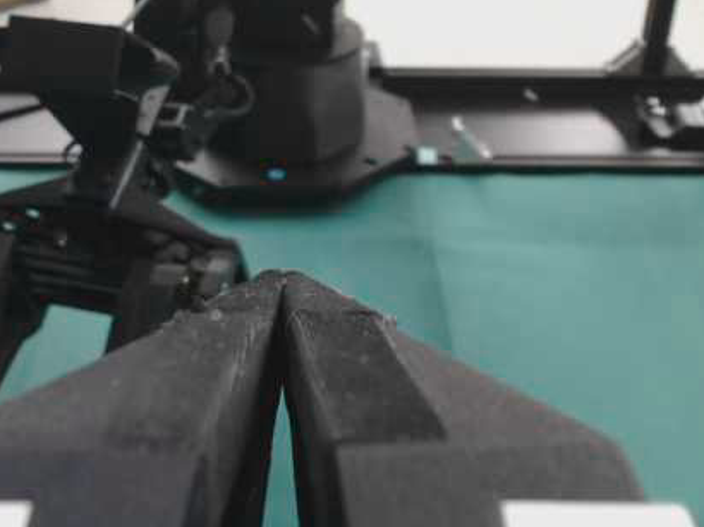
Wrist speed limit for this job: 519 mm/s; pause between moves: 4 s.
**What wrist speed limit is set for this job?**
519 mm/s

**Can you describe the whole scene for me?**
Two dark gripper fingers reach in from the bottom of the view, above a plain teal surface that looks empty in front of them. On the left is another dark mechanical part that looks like a robot arm, and behind it is a black round base. A black frame runs along the far edge, with a bright white area beyond it.

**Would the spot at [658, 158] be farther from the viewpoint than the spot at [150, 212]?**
yes

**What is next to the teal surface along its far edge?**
A black frame bar runs next to the far edge of the teal surface.

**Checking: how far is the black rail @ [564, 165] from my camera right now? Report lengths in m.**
~0.733 m

